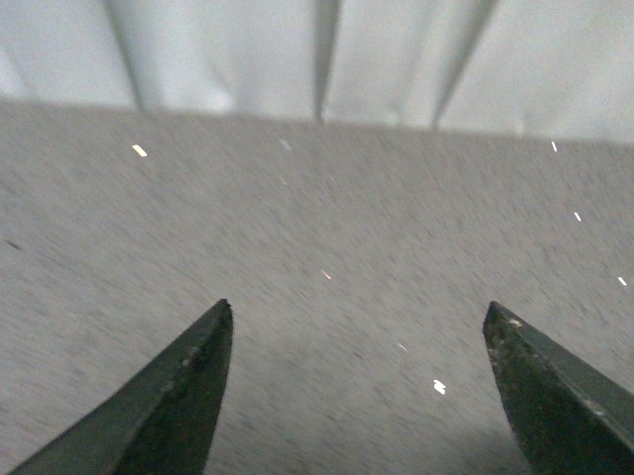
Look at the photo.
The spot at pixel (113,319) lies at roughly 26 centimeters from the camera.
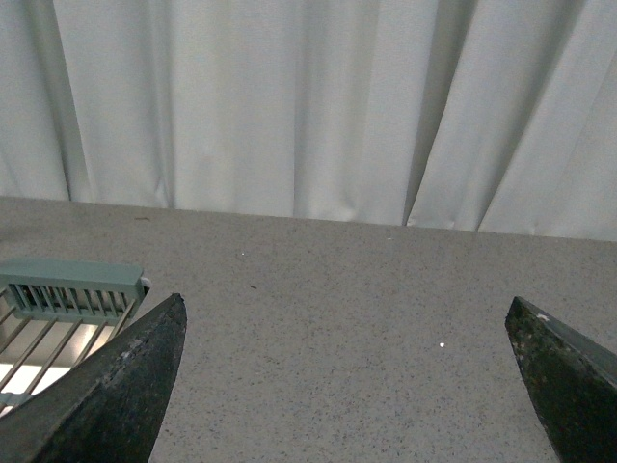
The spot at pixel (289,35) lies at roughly 50 centimeters from the camera.
